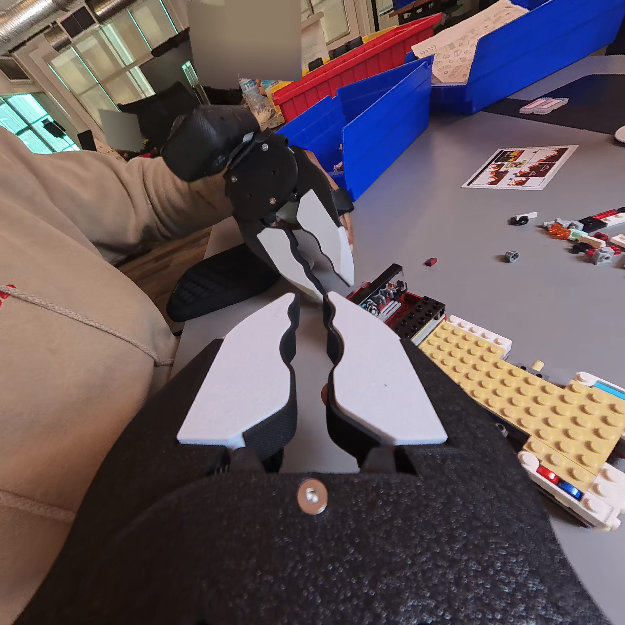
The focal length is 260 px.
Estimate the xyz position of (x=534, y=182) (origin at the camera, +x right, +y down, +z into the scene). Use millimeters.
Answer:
(244, -143, 289)

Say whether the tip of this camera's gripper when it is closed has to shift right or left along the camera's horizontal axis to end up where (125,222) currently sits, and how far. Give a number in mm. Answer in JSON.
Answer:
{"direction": "left", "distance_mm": 262}

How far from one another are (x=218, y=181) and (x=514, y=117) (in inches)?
18.03

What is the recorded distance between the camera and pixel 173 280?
7.250 feet

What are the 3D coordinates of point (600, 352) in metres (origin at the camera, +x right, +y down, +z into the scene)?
(0.177, 0.025, 0.162)

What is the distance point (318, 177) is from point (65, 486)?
295mm

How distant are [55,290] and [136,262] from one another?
3218mm

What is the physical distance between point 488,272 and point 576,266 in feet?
0.187

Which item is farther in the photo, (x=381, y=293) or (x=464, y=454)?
(x=381, y=293)

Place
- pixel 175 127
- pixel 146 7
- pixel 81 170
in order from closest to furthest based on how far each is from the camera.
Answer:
pixel 175 127 < pixel 81 170 < pixel 146 7

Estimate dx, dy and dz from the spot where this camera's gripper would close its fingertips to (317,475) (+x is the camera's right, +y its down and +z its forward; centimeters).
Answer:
(0.1, 4.1, -9.1)

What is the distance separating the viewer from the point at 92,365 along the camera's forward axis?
0.226 meters

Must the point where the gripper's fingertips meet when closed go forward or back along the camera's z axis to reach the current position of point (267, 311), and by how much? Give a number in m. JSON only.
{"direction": "back", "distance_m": 0.033}

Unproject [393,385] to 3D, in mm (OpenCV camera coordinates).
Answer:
(24, 21, 77)

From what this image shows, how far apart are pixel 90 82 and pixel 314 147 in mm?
7238

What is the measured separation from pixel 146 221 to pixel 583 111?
616 mm

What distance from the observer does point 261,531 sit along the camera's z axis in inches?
1.78

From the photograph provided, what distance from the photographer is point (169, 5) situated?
478.3cm

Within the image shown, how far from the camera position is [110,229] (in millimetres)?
359

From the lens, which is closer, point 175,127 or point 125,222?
point 175,127

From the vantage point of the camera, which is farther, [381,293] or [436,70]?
[436,70]

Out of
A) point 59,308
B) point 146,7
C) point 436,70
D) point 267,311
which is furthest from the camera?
point 146,7

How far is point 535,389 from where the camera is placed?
14.4cm

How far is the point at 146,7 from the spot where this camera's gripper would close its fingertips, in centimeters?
775.8

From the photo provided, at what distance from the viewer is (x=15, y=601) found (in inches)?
6.03

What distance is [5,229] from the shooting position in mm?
229

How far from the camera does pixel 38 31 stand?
4195mm
